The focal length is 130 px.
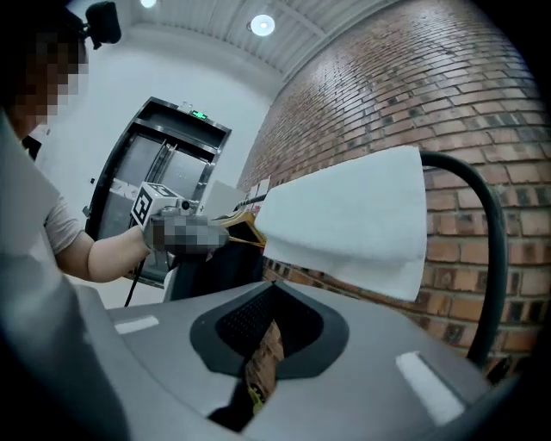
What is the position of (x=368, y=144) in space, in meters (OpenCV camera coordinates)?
(0.372, -0.290, 0.406)

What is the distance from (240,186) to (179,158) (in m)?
1.417

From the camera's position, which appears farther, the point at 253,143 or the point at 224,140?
the point at 253,143

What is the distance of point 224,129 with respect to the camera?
2.330 metres

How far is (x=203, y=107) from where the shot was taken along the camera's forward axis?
6.810 ft

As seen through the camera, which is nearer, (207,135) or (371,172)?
(371,172)

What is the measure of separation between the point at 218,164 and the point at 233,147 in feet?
1.697

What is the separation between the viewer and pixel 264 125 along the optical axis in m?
2.427

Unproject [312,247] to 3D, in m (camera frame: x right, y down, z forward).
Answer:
(0.069, 0.055, 0.232)

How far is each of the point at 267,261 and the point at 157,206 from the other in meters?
0.656

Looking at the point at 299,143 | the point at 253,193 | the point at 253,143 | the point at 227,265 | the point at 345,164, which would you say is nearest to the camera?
the point at 345,164

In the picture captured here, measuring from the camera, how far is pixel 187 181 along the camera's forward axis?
216.1cm

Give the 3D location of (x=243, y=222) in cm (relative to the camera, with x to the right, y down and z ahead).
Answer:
(-16.5, 2.6, 66.8)

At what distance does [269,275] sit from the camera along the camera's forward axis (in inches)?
26.98

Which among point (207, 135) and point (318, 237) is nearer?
point (318, 237)

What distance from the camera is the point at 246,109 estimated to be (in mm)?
2624

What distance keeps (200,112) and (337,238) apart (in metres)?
3.339

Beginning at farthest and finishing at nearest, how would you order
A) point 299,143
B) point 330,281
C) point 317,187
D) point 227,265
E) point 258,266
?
point 299,143
point 258,266
point 227,265
point 330,281
point 317,187

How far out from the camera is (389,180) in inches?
5.42

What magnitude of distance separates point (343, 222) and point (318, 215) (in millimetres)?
55

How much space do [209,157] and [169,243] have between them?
273.6 centimetres

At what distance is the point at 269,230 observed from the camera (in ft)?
1.201

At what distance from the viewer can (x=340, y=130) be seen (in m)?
0.558
